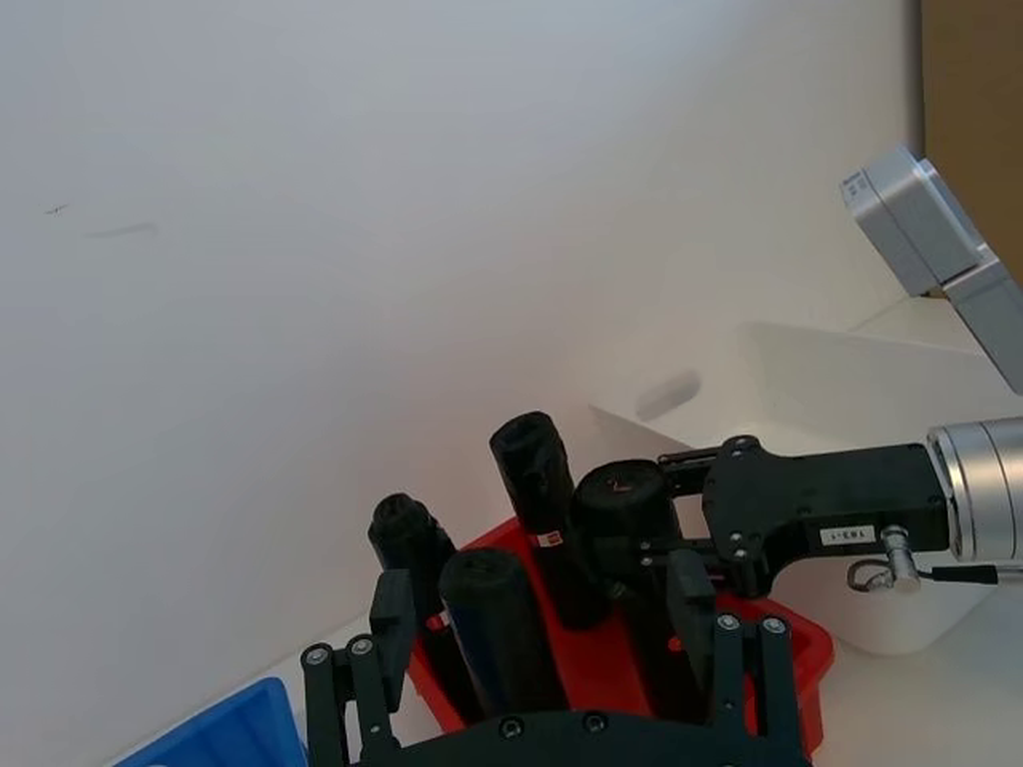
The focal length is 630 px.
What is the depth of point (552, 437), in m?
0.406
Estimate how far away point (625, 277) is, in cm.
61.8
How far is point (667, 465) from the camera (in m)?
0.329
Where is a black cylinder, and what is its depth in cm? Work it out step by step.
Position in the image: (488, 595)
Edge pixels: (462, 648), (540, 620)
Span in the image = √((540 − 462)² + (648 − 620)²) = 83 px
Actual span ≈ 3.8 cm
Distance = focal length × actual span ÷ span in the image = 630 × 3.8 ÷ 83 = 28.8 cm
